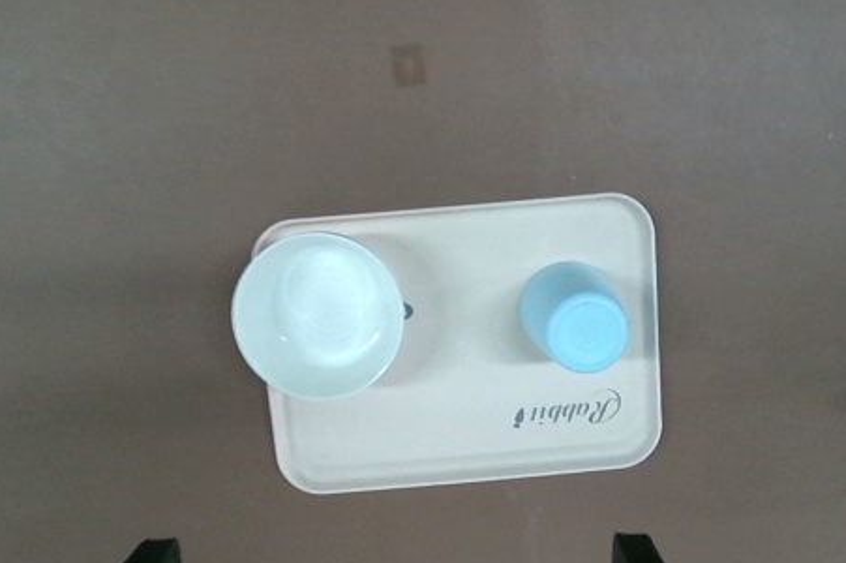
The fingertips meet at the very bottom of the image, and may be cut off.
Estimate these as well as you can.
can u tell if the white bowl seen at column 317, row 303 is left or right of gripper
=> Left.
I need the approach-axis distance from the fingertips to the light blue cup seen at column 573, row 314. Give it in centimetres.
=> 32.1 cm.
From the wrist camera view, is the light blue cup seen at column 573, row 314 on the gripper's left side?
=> No.
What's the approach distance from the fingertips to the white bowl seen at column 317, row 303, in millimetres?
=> 380 mm.
